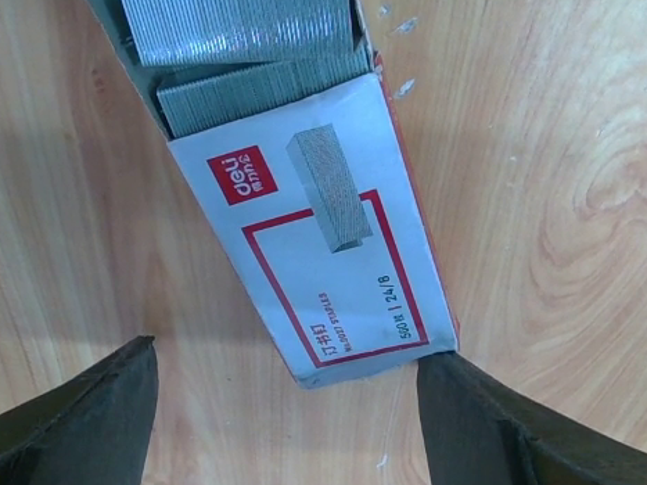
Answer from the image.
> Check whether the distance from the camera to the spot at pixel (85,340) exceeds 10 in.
No.
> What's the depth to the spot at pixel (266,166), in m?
Approximately 0.105 m.
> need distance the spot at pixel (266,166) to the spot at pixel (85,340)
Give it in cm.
Approximately 7.9 cm.
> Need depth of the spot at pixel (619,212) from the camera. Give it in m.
Approximately 0.126 m.
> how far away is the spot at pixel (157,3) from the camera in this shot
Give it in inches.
Approximately 3.5 in.
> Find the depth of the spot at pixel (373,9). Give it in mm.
Approximately 103 mm.
